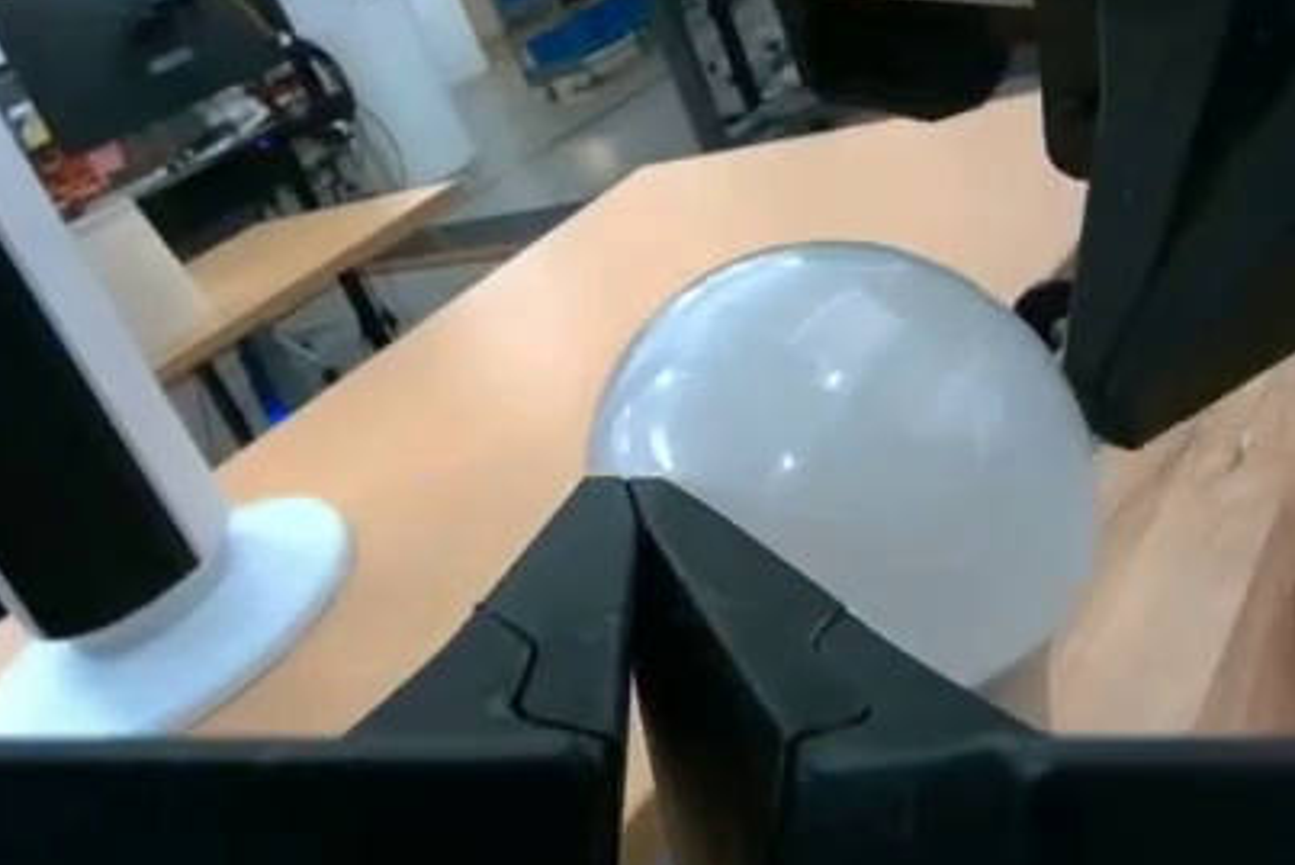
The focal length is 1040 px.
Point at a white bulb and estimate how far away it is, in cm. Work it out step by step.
Position in the image: (837, 393)
Edge pixels: (667, 309), (1092, 556)
Size in pixels = √((1092 - 667)² + (556 - 309)²) = 492 px
Real size ≈ 5.5 cm
Distance = focal length · real size / size in pixels = 1040 · 5.5 / 492 = 11.6 cm
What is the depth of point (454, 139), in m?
5.142
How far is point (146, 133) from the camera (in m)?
2.515
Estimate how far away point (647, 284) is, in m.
1.030
